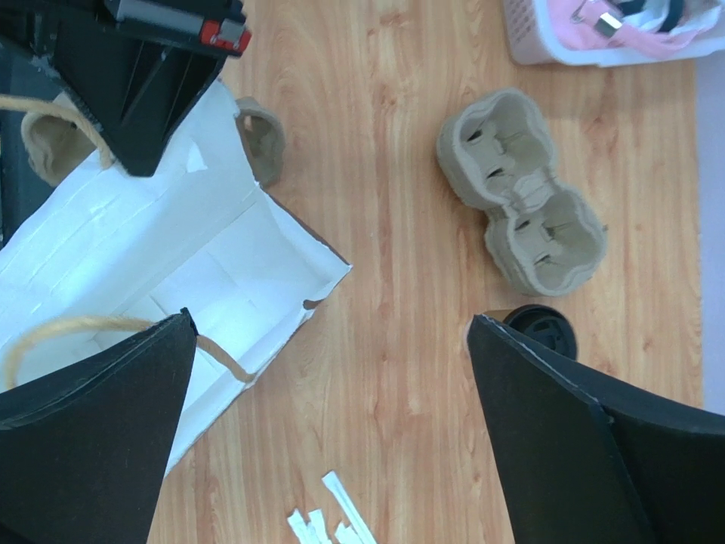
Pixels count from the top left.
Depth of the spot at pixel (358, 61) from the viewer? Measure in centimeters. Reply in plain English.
The camera is separated from the spot at pixel (358, 61) by 52.1 cm.
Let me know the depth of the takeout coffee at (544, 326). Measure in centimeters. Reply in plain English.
The takeout coffee at (544, 326) lies at roughly 47.1 cm from the camera.
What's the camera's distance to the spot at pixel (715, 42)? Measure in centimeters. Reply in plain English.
The distance from the camera to the spot at pixel (715, 42) is 52.5 cm.
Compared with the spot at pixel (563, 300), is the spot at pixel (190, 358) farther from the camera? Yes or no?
no
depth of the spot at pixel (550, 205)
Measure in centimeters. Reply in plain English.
In this image, the depth of the spot at pixel (550, 205) is roughly 52.7 cm.
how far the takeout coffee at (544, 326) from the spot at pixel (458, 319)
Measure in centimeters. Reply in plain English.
The spot at pixel (458, 319) lies at a distance from the takeout coffee at (544, 326) of about 10.8 cm.
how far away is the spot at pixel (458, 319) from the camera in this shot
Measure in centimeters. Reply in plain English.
In camera coordinates, the spot at pixel (458, 319) has a depth of 55.9 cm.
